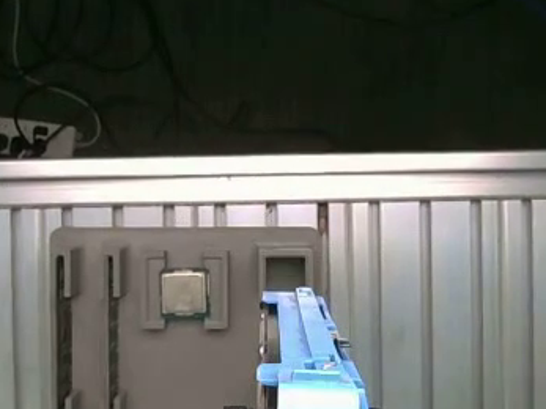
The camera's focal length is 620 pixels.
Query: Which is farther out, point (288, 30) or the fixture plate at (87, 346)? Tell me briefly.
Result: Point (288, 30) is further away.
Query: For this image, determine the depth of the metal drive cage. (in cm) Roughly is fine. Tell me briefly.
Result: No metal drive cage in view, so I can't say.
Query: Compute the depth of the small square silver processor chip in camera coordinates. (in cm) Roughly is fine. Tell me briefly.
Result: Approximately 46 cm.
